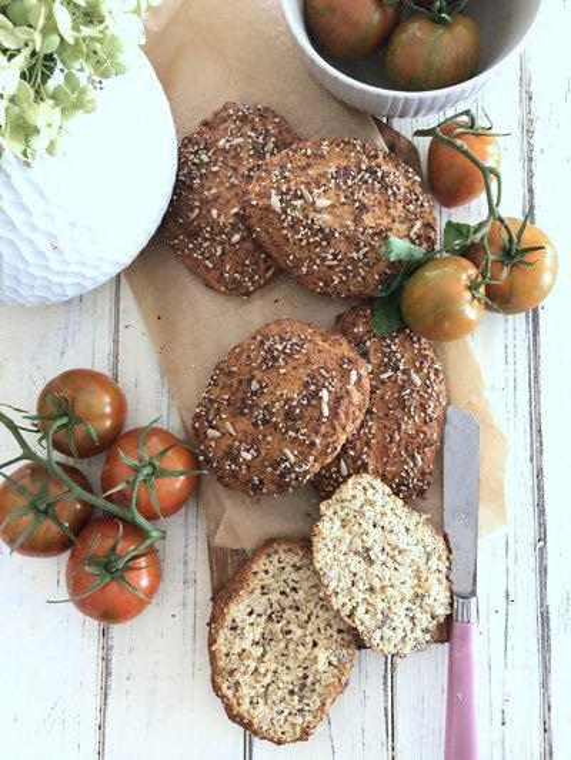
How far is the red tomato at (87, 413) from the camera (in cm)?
38.1
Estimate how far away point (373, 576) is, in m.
0.375
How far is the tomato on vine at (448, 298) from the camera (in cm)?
36.3
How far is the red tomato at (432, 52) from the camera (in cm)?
36.3
